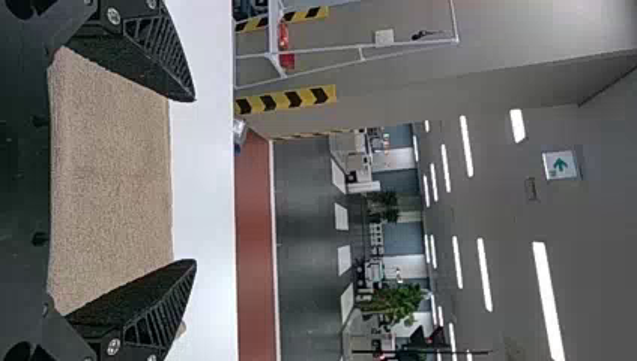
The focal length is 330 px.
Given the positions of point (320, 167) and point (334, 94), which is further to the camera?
point (320, 167)

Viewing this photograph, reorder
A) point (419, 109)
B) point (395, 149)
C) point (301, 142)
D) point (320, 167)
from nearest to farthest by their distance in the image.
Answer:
point (419, 109), point (301, 142), point (320, 167), point (395, 149)

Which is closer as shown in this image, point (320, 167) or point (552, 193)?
point (552, 193)

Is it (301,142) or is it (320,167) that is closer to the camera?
(301,142)

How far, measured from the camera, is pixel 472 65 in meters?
2.057

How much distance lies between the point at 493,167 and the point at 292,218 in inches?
126.32

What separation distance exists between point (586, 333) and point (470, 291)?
4.354 m

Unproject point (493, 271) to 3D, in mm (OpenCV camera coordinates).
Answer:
(2854, 1550, 5440)

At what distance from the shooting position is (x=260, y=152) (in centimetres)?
312.3

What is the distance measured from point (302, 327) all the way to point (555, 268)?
2843 millimetres

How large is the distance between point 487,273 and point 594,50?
4.705 metres

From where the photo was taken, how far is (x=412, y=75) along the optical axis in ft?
6.991

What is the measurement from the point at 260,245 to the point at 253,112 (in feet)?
3.952

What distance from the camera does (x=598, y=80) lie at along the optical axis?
2231 mm

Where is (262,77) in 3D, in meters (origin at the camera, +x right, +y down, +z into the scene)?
(-0.435, -0.723, 2.319)

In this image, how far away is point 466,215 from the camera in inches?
274.92

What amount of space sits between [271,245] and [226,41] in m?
2.746

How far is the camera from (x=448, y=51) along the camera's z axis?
2.103 metres

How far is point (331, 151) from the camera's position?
703.6 cm

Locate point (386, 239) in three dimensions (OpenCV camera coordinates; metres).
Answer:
(2.219, 2.125, 11.416)

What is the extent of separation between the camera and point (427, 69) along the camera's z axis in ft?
6.933

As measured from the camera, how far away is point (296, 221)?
412.3cm

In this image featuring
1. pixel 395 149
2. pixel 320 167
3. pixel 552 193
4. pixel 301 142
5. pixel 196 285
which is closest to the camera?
pixel 196 285
